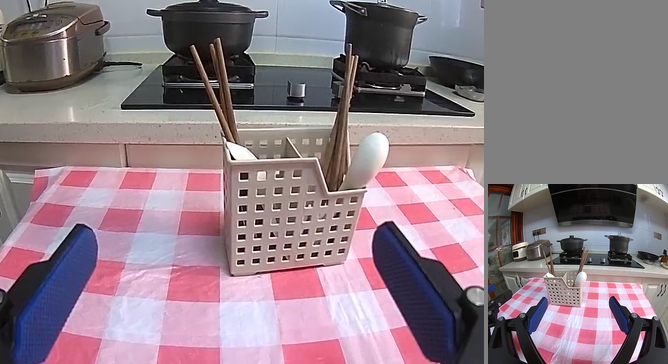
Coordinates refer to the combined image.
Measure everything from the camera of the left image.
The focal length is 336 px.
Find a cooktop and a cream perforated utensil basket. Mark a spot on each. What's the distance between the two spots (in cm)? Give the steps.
Cooktop: at (290, 93), depth: about 67.2 cm
Cream perforated utensil basket: at (293, 211), depth: about 32.9 cm
Offset in the image plane: about 16.7 cm
Depth offset = 67.2 - 32.9 = 34.3 cm
Distance = sqrt(offset in the image plane^2 + depth offset^2) = sqrt(16.7^2 + 34.3^2) = 38.1 cm
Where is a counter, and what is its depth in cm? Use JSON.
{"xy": [19, 114], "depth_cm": 58.2}
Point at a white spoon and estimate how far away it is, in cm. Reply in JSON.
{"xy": [239, 151], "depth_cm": 32.9}
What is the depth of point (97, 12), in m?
0.869
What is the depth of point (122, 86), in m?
0.781
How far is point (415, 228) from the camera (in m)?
0.432
